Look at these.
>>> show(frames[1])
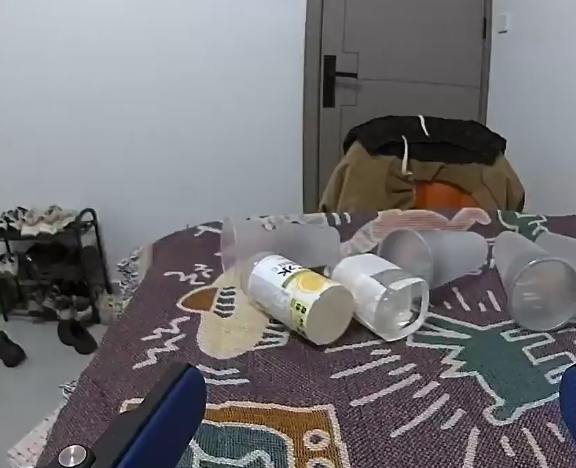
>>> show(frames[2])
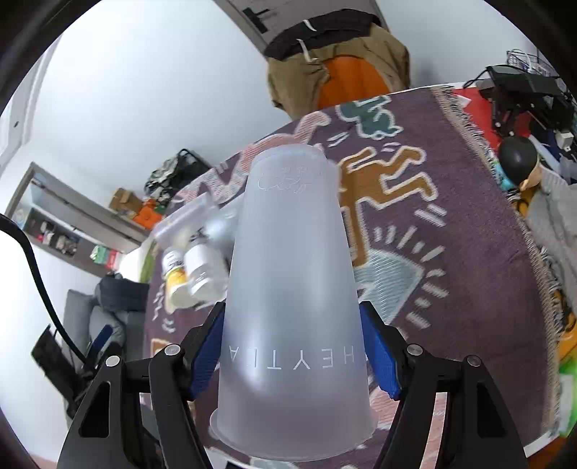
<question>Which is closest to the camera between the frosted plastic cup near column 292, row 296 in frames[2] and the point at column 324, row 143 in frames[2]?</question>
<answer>the frosted plastic cup near column 292, row 296 in frames[2]</answer>
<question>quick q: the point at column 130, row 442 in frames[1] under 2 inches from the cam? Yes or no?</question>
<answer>no</answer>
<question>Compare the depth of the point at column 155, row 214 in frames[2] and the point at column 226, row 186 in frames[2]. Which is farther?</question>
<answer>the point at column 155, row 214 in frames[2]</answer>
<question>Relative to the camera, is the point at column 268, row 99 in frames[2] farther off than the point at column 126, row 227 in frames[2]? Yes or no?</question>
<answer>no</answer>
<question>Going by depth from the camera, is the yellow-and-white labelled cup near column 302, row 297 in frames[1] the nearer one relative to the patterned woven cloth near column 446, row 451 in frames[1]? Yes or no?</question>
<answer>no</answer>
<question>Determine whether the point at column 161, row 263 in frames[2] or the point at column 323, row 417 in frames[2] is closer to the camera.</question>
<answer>the point at column 323, row 417 in frames[2]</answer>
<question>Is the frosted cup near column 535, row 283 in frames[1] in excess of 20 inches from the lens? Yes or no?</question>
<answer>no</answer>
